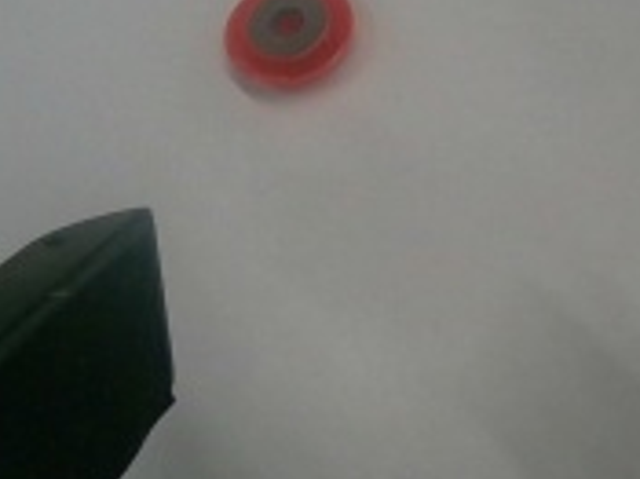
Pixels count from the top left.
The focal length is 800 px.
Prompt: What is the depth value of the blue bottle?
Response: No blue bottle in view, so I can't say.

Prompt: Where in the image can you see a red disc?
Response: <294, 31>

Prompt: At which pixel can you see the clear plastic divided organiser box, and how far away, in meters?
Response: I don't see any clear plastic divided organiser box in this image.

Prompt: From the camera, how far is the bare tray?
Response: No bare tray in view, so I can't say.

